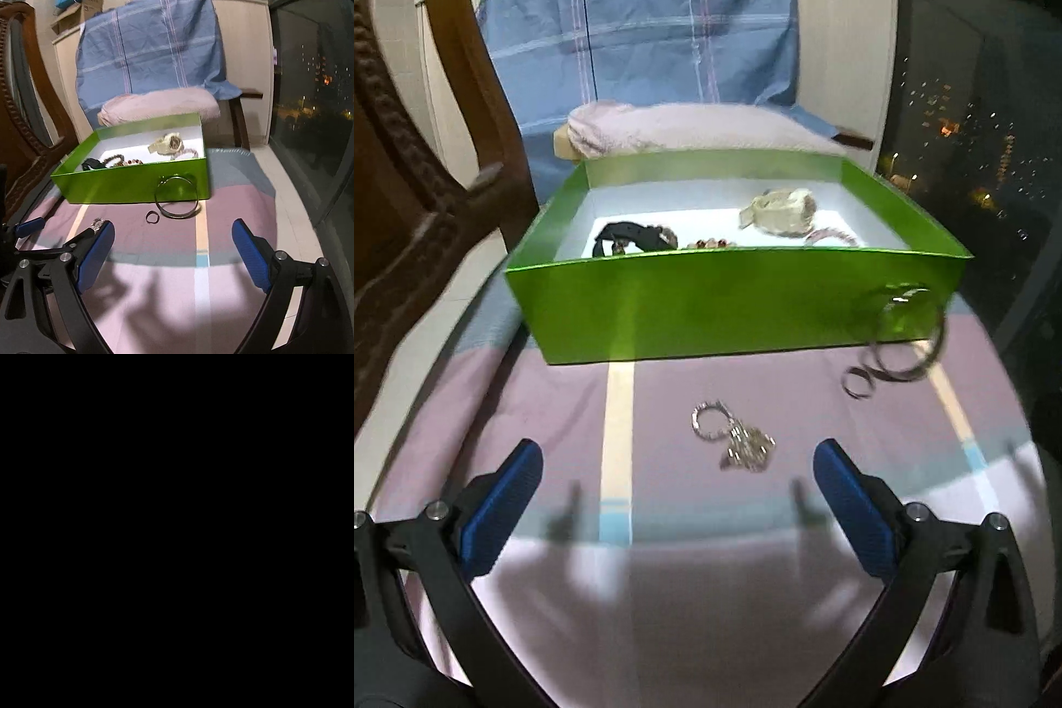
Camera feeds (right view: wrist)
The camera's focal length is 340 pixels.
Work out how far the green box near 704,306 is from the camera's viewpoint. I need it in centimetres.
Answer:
16.8 centimetres
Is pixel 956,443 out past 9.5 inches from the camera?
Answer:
no
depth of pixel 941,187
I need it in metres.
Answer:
0.710 metres
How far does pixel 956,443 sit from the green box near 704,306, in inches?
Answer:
6.9 inches
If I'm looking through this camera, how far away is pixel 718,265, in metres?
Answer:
0.150 metres
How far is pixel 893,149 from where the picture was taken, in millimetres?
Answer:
876 millimetres
